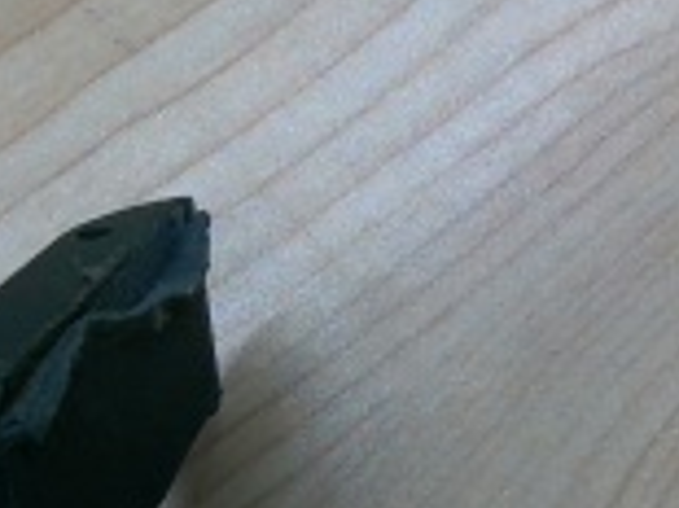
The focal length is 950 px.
Prompt: Please give distance of the spot at (x=234, y=41) from the spot at (x=405, y=387). Use inches.
Response: approx. 2 in

Prompt: Is it the case that the spot at (x=234, y=41) is closer to the camera than the spot at (x=405, y=387)?
Response: no

Prompt: Estimate the camera's range to the spot at (x=54, y=159). Use inches.
Response: approx. 5 in

Prompt: checking depth order, the spot at (x=501, y=45) or the spot at (x=650, y=501) nearer the camera?
Response: the spot at (x=650, y=501)

Prompt: please estimate depth for the spot at (x=453, y=6)
Use inches.
Response: approx. 5 in

Prompt: Depth estimate for the spot at (x=164, y=28), please. Use inches.
Response: approx. 5 in

